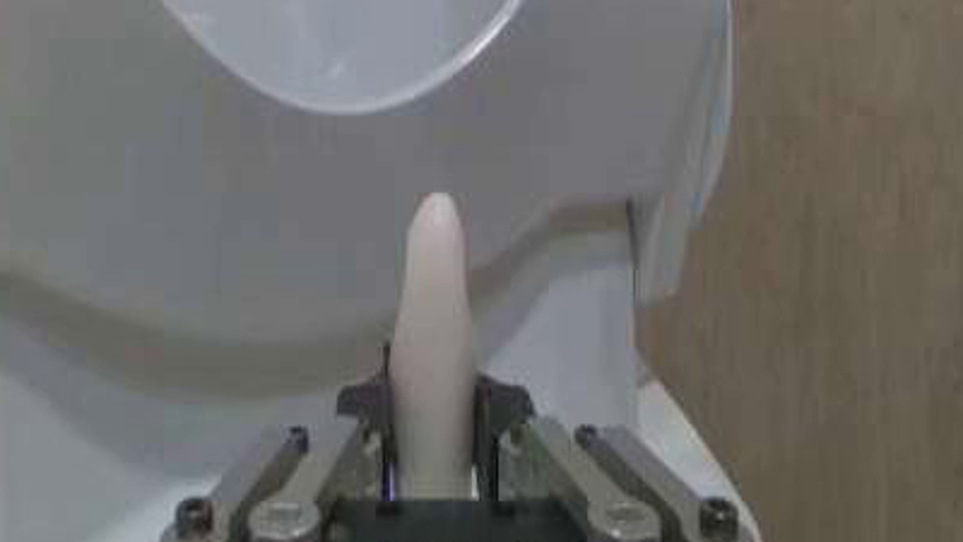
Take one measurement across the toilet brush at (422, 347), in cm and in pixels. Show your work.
Physical size ≈ 2.0 cm
Edges: (389, 350), (476, 343)
Apparent size = √((476 - 389)² + (350 - 343)²) = 87 px
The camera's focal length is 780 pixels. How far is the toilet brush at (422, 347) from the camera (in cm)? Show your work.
Distance = focal length · physical size / apparent size = 780 · 2.0 / 87 = 17.9 cm
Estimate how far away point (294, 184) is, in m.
0.237
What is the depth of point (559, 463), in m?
0.144
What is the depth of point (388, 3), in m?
0.361
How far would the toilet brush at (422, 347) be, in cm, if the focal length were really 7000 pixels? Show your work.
Distance = focal length · physical size / apparent size = 7000 · 2.0 / 87 = 160.9 cm
